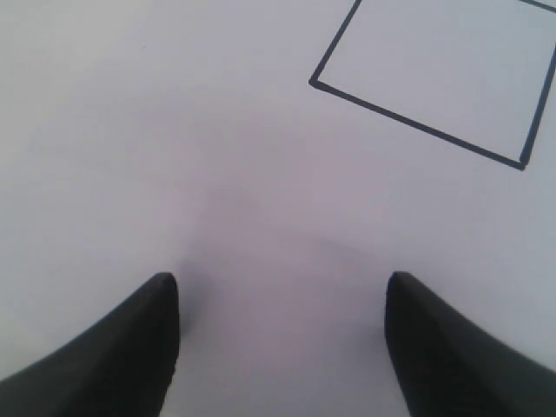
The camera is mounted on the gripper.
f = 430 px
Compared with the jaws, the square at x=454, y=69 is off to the right.
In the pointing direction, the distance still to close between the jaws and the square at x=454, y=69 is 8 centimeters.
